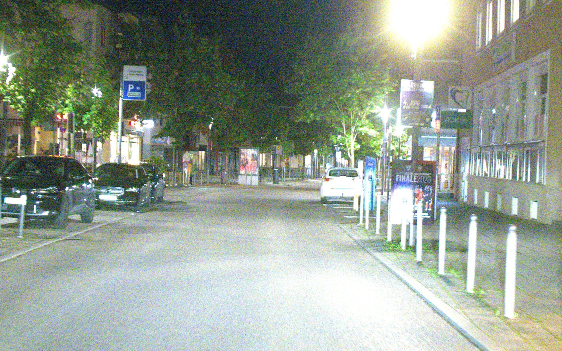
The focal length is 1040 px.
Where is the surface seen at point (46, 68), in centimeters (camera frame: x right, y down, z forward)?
(-640, -289, 2840)

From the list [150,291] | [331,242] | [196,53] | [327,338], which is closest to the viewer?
[327,338]

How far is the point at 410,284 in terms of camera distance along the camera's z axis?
1360 cm

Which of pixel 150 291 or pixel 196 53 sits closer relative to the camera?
pixel 150 291

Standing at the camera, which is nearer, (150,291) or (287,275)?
(150,291)

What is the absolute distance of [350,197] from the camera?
40648 millimetres

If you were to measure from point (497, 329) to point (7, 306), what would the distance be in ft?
16.1

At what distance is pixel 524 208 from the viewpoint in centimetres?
3121

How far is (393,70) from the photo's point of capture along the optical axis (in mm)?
60314

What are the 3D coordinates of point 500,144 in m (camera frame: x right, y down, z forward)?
(7.85, -1.10, 37.40)

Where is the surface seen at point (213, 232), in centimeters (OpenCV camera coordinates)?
(-149, 125, 2294)

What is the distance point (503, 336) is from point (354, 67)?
51293 millimetres

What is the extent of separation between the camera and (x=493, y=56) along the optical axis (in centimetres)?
3901

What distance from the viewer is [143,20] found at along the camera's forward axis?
207ft

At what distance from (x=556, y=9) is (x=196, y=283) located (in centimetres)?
1760

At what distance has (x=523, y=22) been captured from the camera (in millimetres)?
33058

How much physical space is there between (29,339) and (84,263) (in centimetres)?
684

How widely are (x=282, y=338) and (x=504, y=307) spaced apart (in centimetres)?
330

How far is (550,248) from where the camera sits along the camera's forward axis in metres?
19.4

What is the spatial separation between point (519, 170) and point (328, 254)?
14.9 m

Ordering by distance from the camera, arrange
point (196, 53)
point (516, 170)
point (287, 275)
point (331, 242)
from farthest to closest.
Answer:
point (196, 53) > point (516, 170) > point (331, 242) > point (287, 275)

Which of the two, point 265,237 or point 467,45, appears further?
point 467,45

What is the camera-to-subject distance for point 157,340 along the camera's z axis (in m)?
8.87
